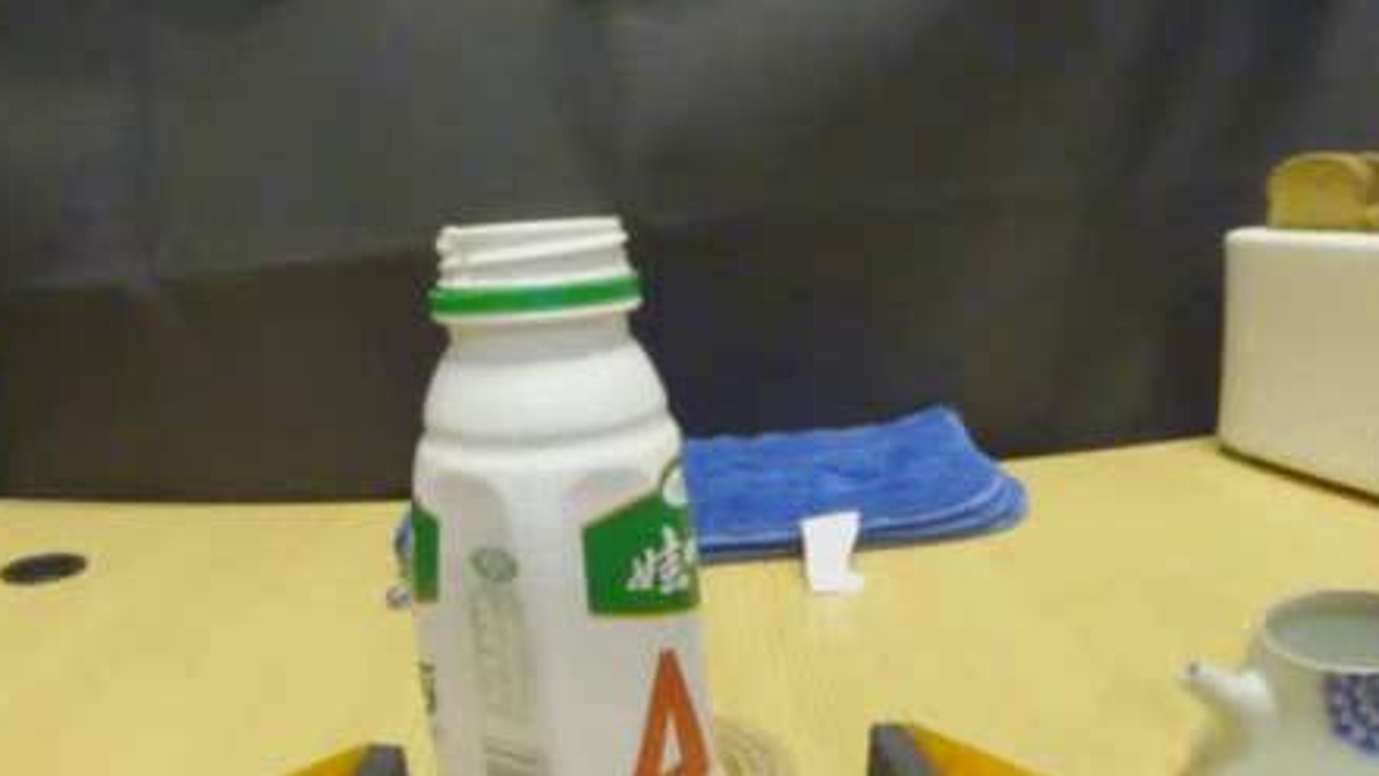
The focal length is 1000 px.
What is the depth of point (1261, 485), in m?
0.529
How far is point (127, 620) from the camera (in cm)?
46.2
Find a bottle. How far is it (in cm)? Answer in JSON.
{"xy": [551, 532], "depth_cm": 17.2}
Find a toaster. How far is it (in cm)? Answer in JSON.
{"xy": [1374, 312], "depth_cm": 45.8}
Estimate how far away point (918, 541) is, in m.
0.512
